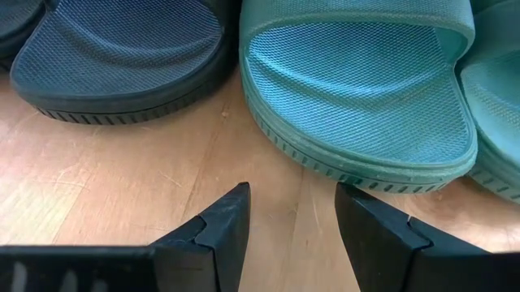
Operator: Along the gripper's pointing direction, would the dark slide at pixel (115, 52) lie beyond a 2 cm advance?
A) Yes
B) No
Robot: A
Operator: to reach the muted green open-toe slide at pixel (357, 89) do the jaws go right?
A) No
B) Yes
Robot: B
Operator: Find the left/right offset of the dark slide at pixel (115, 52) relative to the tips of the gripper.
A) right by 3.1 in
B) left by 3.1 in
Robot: B
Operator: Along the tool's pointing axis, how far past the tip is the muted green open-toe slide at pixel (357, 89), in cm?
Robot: 1.3 cm
